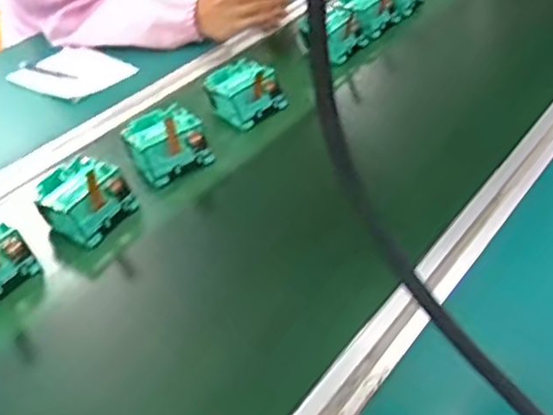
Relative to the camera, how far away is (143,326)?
0.769 meters

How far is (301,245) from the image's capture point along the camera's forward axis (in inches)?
32.28

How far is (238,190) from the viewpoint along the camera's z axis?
2.571 ft

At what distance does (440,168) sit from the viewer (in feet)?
2.954

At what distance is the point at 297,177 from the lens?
0.791 metres

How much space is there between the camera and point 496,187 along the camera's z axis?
24.34 inches

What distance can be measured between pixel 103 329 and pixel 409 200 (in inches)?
16.29

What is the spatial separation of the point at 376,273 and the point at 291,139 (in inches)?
8.01

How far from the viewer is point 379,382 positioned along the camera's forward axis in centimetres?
46.0

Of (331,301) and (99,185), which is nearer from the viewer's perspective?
(99,185)

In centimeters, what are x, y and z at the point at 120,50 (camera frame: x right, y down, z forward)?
(-21.6, -21.7, 90.6)

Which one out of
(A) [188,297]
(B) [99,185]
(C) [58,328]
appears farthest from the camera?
(A) [188,297]

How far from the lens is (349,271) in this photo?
832 millimetres

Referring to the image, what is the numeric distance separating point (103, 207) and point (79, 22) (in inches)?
18.41

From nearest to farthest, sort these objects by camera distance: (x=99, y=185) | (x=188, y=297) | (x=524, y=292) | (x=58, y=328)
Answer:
(x=99, y=185), (x=58, y=328), (x=188, y=297), (x=524, y=292)

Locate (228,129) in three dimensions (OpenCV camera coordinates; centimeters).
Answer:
(-5.6, -9.1, 76.0)

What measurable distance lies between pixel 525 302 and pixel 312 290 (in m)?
0.314

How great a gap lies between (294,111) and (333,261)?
0.197 m

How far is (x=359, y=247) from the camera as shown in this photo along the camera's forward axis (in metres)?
0.821

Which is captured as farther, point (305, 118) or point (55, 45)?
point (55, 45)

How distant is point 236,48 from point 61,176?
0.377 m

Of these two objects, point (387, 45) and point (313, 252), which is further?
point (387, 45)

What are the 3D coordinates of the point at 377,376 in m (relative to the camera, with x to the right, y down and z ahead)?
(0.072, 0.121, 0.466)
